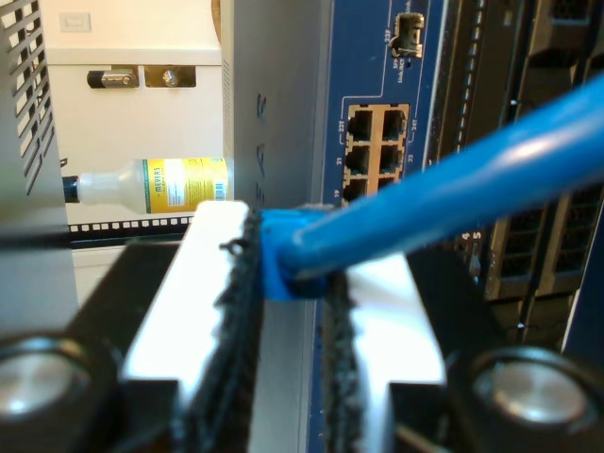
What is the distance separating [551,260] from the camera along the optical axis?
0.26 m

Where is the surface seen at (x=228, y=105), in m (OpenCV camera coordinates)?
(-0.064, -0.095, 0.459)

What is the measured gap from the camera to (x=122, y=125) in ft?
7.99

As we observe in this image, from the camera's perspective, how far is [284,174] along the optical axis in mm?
278

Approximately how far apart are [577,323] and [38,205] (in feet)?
1.22

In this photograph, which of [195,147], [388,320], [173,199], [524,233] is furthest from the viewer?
[195,147]

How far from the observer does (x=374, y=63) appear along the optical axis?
213 mm

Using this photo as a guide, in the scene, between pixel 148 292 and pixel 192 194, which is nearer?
pixel 148 292

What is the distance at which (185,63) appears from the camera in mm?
2472

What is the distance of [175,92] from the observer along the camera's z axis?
2482mm

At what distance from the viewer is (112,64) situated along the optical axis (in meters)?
2.39

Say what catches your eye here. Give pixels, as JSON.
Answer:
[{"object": "cable", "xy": [444, 203]}]

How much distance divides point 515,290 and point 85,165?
2405 millimetres

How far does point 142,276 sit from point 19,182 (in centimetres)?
33.9

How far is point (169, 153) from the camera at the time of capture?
252.0 cm

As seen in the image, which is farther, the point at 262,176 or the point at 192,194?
the point at 192,194

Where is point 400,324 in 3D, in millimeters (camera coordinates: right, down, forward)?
(12, 13, 72)

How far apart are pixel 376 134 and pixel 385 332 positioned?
0.16 m
